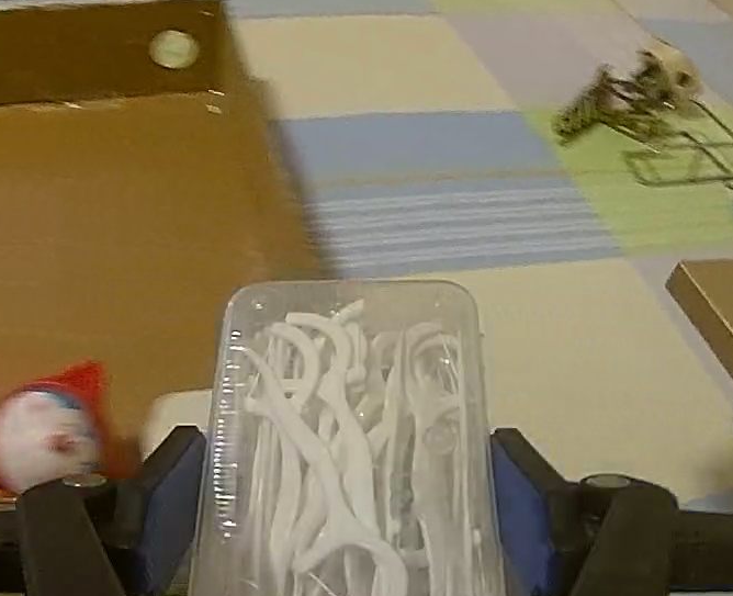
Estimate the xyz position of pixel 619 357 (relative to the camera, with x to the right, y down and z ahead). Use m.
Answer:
(0.111, 0.027, 0.351)

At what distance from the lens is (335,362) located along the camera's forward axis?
0.160m

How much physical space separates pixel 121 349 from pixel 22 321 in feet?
0.159

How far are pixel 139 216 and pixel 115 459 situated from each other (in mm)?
164

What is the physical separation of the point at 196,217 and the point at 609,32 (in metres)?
0.388

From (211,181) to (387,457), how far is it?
30.1 centimetres

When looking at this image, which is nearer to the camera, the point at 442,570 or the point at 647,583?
the point at 647,583

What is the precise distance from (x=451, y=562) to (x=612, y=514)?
0.142ft

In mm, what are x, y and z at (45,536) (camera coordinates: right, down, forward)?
(-36, 27, 86)

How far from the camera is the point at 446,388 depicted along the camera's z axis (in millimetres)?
156

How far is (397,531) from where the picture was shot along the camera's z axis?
0.136 metres

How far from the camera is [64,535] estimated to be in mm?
87

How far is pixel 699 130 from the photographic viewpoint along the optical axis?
1.668 ft

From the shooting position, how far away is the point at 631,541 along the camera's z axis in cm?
8.8

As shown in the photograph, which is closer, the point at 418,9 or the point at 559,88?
the point at 559,88

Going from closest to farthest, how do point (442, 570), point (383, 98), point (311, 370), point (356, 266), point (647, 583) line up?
point (647, 583) < point (442, 570) < point (311, 370) < point (356, 266) < point (383, 98)

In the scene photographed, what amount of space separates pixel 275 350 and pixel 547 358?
0.689 ft

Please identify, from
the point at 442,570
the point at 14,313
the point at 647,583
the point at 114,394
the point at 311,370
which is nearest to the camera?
the point at 647,583

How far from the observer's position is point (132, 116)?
46.1 cm

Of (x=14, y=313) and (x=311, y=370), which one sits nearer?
(x=311, y=370)

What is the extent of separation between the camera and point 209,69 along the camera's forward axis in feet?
1.575

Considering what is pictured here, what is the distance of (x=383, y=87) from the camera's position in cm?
50.9

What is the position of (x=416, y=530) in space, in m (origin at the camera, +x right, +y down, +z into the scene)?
(0.009, 0.040, 0.136)
